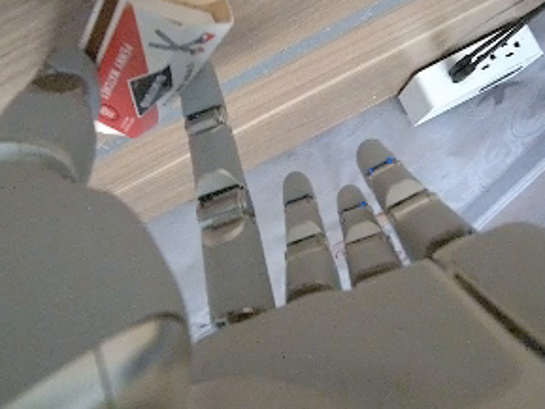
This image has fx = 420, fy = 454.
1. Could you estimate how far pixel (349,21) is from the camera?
0.284 metres.
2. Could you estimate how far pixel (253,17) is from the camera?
0.220 metres.
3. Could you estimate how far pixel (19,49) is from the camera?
0.157 metres.
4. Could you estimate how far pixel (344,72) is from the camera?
0.380 metres.
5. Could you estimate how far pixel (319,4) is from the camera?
0.242 metres.
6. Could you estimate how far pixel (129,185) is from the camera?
0.372 metres.
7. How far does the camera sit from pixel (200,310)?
0.522 metres.
